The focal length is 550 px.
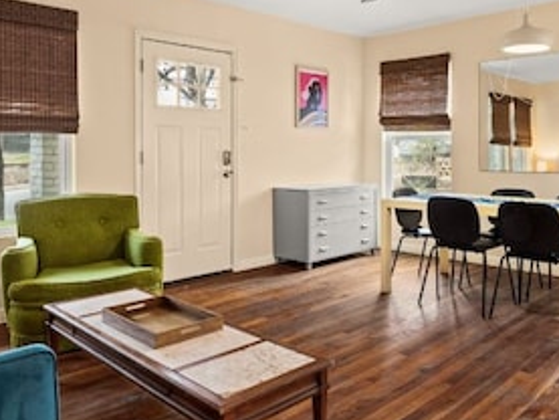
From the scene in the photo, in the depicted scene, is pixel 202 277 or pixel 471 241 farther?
pixel 202 277

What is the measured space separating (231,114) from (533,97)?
2780mm

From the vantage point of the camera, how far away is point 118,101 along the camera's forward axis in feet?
14.0

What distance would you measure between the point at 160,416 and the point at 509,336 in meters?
2.09

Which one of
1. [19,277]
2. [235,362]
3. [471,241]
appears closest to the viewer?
[235,362]

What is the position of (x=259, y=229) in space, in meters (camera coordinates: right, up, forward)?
(-0.18, -0.16, 5.40)

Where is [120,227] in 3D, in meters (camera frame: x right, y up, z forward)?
(-1.05, -0.09, 3.76)

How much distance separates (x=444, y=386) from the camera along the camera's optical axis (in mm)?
2724

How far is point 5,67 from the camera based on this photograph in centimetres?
366

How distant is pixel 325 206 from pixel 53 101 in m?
2.58

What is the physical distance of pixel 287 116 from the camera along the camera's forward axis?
5.51 metres

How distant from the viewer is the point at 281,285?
183 inches

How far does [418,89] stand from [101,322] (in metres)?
4.28

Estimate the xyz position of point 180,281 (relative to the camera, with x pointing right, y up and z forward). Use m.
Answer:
(-0.82, -0.58, 4.82)

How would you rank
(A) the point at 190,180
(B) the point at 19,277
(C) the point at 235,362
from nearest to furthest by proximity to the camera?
(C) the point at 235,362, (B) the point at 19,277, (A) the point at 190,180

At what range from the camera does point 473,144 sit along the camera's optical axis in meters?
5.28

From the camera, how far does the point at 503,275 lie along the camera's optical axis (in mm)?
4843

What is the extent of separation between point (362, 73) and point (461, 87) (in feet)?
4.27

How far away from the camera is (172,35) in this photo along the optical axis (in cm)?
452

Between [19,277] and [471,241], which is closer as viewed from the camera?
[19,277]

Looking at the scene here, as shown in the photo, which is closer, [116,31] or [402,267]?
[116,31]

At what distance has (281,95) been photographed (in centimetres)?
542

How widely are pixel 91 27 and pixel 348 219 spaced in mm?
2951
